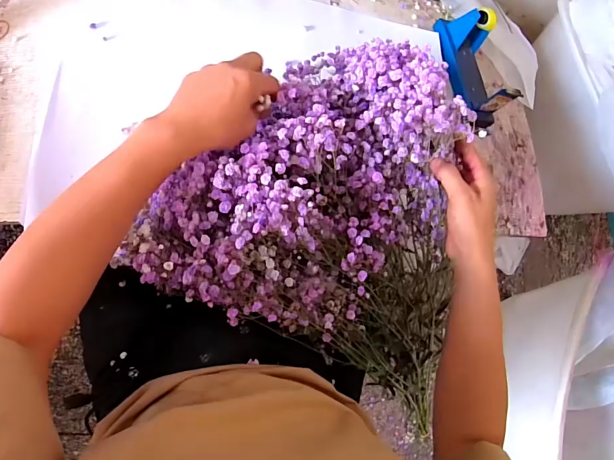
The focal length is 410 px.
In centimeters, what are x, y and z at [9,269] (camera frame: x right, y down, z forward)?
(-21.5, 2.8, 24.2)

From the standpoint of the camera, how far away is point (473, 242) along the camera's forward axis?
0.416 meters

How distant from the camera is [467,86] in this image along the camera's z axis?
0.653 m

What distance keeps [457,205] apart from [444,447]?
0.264 metres

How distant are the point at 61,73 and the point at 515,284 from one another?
165.5 cm

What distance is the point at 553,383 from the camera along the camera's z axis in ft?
2.523

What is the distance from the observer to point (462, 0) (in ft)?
2.376

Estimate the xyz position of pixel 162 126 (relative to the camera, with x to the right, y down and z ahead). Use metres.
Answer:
(-0.118, -0.089, 0.320)

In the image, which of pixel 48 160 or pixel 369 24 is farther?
pixel 369 24

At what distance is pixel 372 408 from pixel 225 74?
1.118 meters

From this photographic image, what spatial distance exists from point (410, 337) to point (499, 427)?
22.8cm

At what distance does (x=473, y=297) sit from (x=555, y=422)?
0.606 metres

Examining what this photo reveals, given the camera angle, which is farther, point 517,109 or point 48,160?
point 517,109

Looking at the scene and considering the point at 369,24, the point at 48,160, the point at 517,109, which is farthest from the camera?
the point at 517,109

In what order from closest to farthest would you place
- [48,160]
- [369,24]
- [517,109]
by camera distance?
1. [48,160]
2. [369,24]
3. [517,109]

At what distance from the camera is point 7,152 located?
42.1 cm

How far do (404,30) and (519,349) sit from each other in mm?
875

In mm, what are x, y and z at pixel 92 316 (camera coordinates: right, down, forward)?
(-293, 120, 501)

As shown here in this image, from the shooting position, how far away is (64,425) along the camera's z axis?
893 mm

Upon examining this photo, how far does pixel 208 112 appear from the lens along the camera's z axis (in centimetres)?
33.7

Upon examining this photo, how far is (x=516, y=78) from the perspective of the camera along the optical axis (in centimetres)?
72.1

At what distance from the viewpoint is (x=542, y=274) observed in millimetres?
1637
